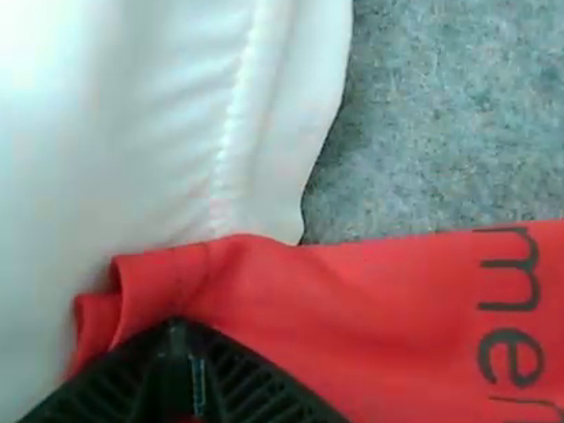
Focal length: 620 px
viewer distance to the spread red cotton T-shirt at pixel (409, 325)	12.7 centimetres
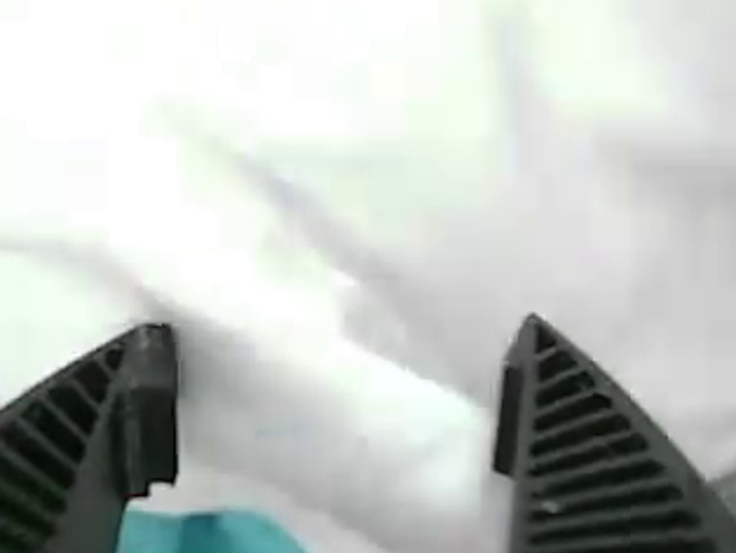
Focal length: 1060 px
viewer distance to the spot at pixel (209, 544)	16.9 centimetres
